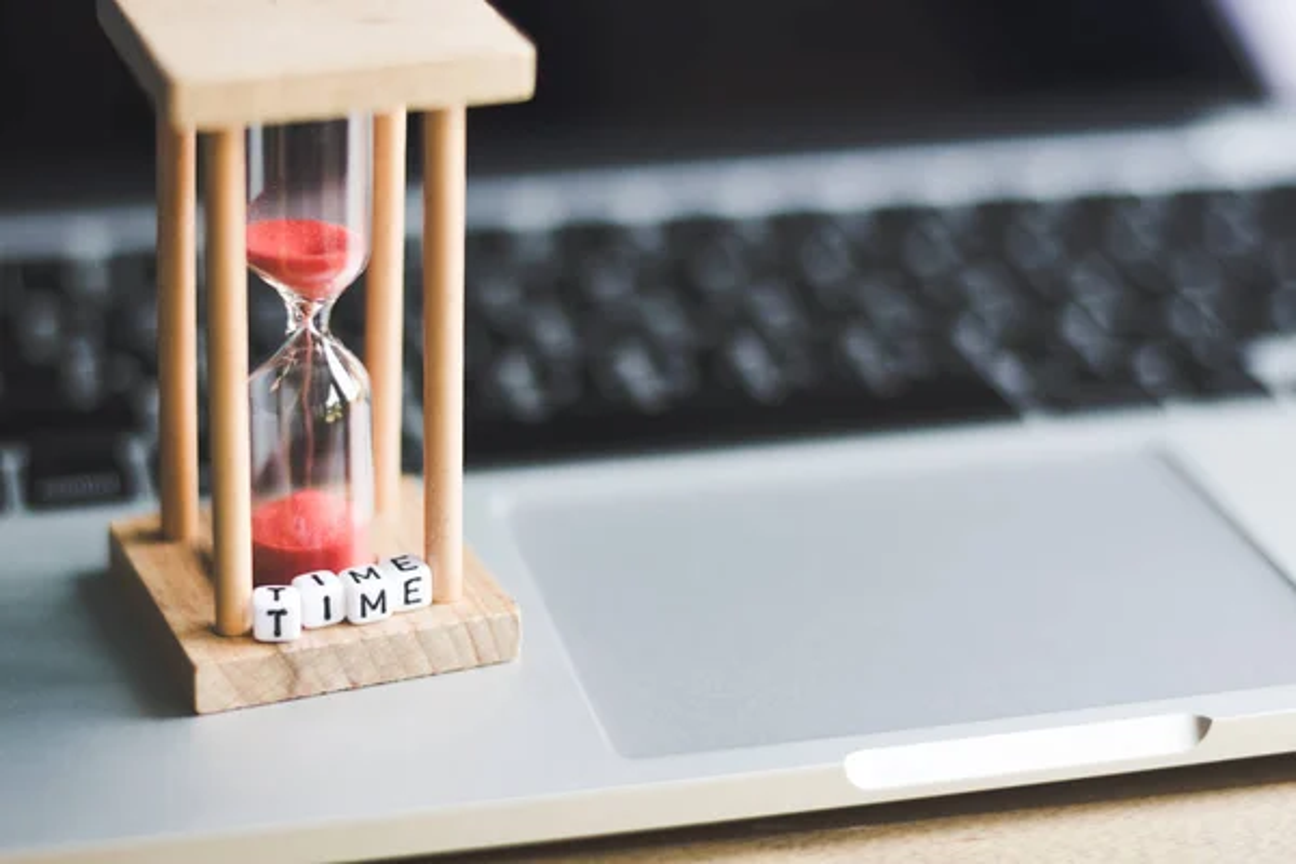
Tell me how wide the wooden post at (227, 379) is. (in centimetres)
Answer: 0.5cm.
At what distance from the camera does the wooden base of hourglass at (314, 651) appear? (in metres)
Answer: 0.412m.
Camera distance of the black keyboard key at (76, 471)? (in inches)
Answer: 18.5in.
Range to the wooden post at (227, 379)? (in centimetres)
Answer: 40.2cm.
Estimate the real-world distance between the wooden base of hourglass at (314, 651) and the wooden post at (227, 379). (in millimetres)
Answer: 39mm.
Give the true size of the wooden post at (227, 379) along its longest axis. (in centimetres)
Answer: 6.5cm.
